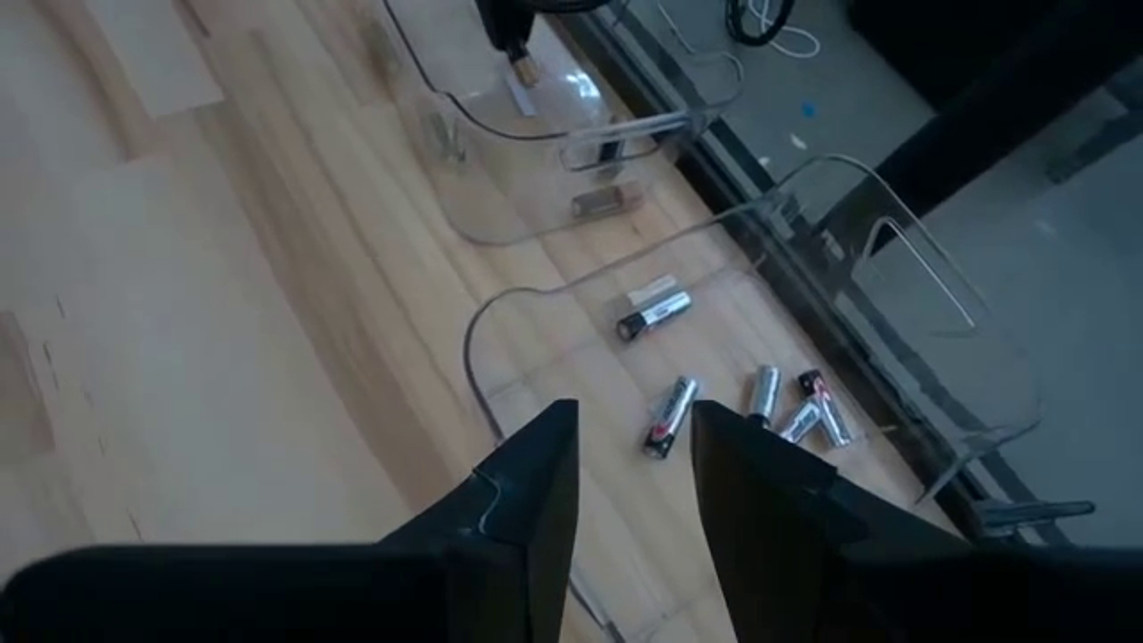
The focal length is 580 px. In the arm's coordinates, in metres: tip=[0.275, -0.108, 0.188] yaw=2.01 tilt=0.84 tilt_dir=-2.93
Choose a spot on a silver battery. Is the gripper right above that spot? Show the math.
Silver battery: at (804, 420)
Where the gripper would land: (497, 537)
Offset right in the image ≈ 0.181 m
Offset up in the image ≈ 0.071 m
Image right, in the arm's axes = (cos(yaw), sin(yaw)) = (cos(2.01), sin(2.01)) = (-0.425, 0.905)
Image up, in the arm's axes = (-sin(yaw), cos(yaw)) = (-0.905, -0.425)
Move = offset right · image right + offset up · image up = 0.181 · (-0.425, 0.905) + 0.071 · (-0.905, -0.425) = (-0.141, 0.134) m
New position = tip + move = (0.275, -0.108) + (-0.141, 0.134) = (0.134, 0.026) m
Length of the move = √((-0.141)² + 0.134²) = 0.195 m
Lined up (within 0.02 m)? 0.195 ≥ 0.02, so no
